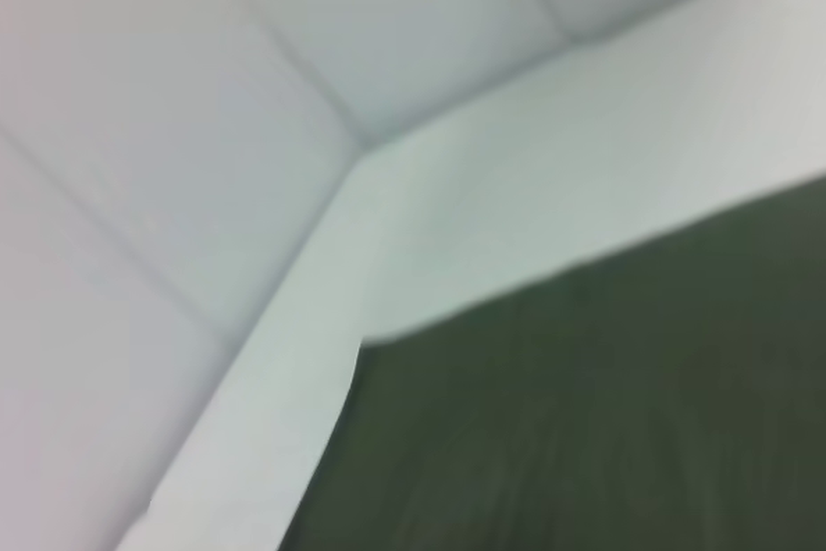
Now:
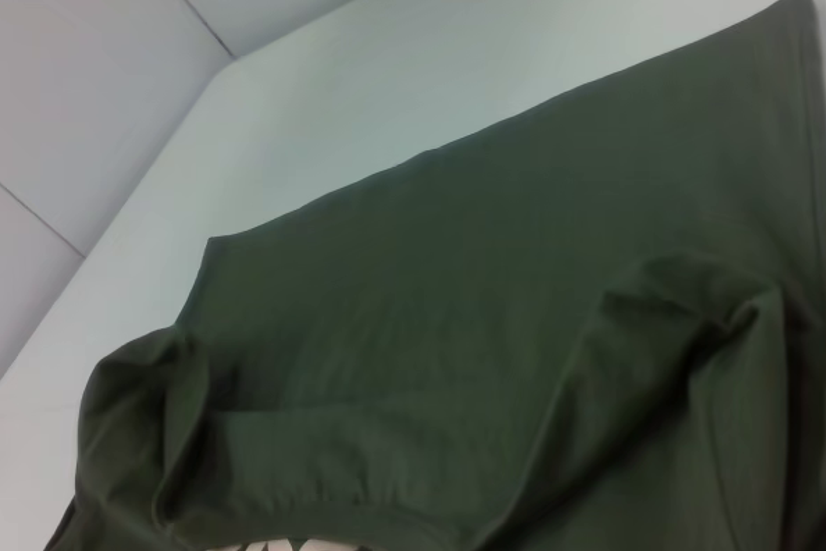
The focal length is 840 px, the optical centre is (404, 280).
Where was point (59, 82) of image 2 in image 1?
[214, 185]
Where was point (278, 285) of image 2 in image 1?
[433, 394]
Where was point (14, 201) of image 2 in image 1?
[176, 297]
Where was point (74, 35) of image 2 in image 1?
[228, 140]
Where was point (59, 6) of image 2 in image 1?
[214, 115]
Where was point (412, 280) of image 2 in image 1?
[573, 402]
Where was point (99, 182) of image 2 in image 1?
[249, 275]
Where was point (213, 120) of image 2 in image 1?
[352, 213]
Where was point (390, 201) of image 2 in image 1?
[541, 313]
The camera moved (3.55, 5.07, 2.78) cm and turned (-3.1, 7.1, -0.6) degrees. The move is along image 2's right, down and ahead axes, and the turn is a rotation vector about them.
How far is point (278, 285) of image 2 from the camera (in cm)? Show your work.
In image 1: (433, 394)
Lens distortion: small
Corrected for the turn = (433, 394) rotated by (3.1, -7.1, 0.6) degrees = (328, 348)
Parallax in y = 348 − 285 = 63 px
Pixels from centre = 348 − 280 = 68 px
Depth = (focal length × move down − pixels from centre × move ahead) ÷ parallax = (840 × 5.07 − 68 × 2.78) ÷ 63 = (4258.8 − 189.04) ÷ 63 = 4069.76 ÷ 63 = 64.6 cm
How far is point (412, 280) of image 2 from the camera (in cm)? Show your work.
In image 1: (573, 402)
Lens distortion: small
Corrected for the turn = (573, 402) rotated by (3.1, -7.1, 0.6) degrees = (465, 355)
Parallax in y = 355 − 280 = 75 px
Pixels from centre = 355 − 280 = 75 px
Depth = (focal length × move down − pixels from centre × move ahead) ÷ parallax = (840 × 5.07 − 75 × 2.78) ÷ 75 = (4258.8 − 208.5) ÷ 75 = 4050.3 ÷ 75 = 54.0 cm
